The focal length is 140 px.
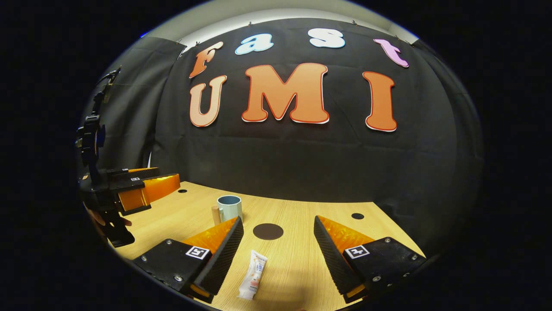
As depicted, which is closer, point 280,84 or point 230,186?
point 280,84

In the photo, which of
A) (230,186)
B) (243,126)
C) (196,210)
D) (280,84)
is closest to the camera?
(196,210)

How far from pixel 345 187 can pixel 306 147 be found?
0.797ft

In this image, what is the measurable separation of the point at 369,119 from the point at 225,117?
2.060ft

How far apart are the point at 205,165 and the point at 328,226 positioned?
2.385ft

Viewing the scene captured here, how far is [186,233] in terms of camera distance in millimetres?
272

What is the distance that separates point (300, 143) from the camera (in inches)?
20.65

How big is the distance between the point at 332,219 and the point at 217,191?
558 mm

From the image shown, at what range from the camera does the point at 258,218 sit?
1.335ft

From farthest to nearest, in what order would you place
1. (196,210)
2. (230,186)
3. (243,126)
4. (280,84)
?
(230,186), (243,126), (280,84), (196,210)

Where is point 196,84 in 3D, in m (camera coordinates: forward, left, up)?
(0.631, 0.508, 0.532)

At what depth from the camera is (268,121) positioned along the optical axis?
1.784ft

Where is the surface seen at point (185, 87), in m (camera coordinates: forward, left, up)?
(0.656, 0.622, 0.548)

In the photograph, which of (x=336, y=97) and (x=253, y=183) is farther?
(x=253, y=183)

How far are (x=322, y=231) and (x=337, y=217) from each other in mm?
350

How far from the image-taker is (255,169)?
1.963 feet

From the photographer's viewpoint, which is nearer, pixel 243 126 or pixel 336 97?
pixel 336 97

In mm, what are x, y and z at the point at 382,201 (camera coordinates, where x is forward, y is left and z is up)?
(454, -471, -212)

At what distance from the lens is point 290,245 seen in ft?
0.890

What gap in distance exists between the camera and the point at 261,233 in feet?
1.063

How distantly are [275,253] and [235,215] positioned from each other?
165 millimetres

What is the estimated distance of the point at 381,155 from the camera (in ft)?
1.424

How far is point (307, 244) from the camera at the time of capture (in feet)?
0.889
